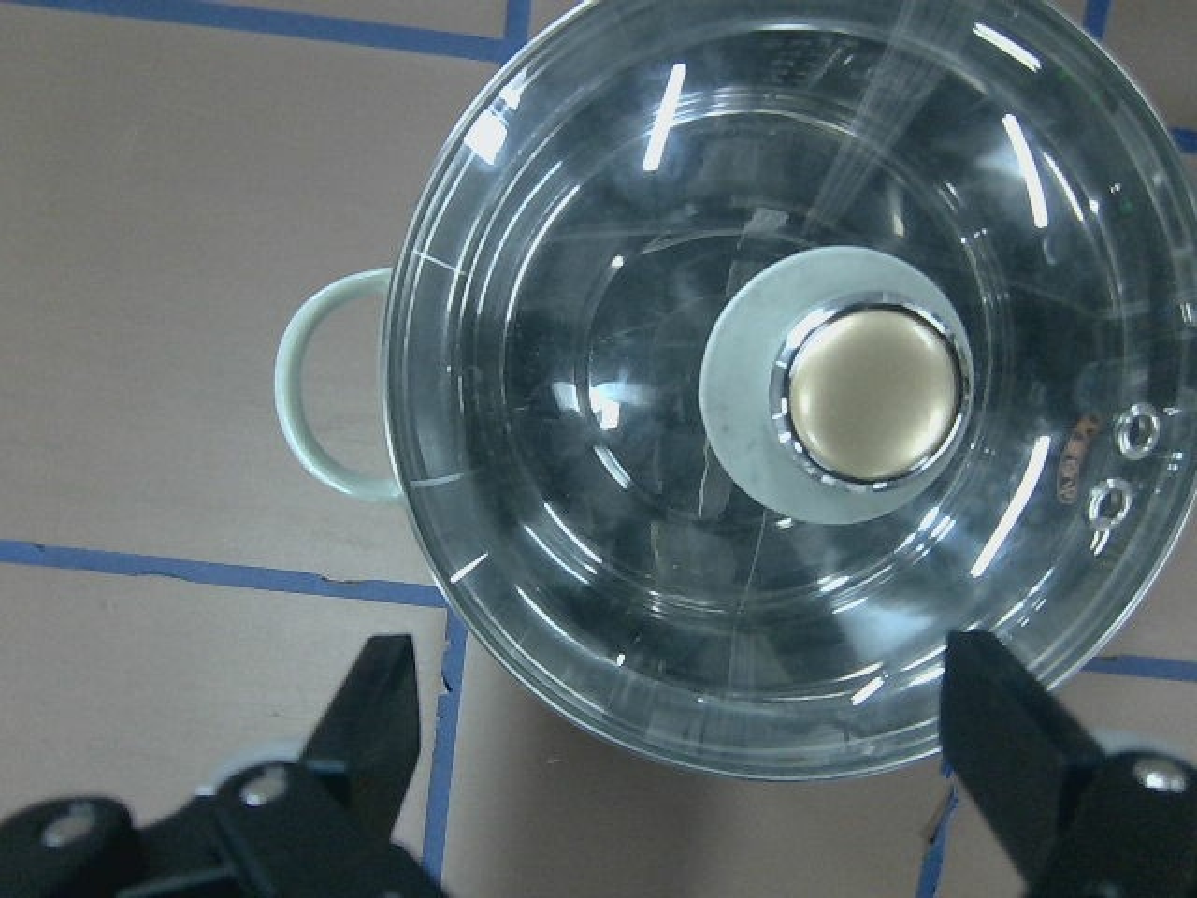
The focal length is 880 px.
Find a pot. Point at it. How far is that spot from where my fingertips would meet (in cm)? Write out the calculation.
Where the fingertips would meet: pixel (676, 658), depth ≈ 15.9 cm
Pot: pixel (792, 318), depth ≈ 20.8 cm
Forward = object depth - fingertip depth = 20.8 - 15.9 = 4.9 cm
Right of the fingertips ≈ 3.1 cm
Down from the fingertips ≈ -6.9 cm
Straight-line distance = sqrt(forward^2 + right^2 + down^2) = sqrt(4.9^2 + 3.1^2 + (-6.9)^2) = 9.0 cm
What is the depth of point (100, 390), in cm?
37.8
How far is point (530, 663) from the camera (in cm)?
26.1
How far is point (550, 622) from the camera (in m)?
0.27
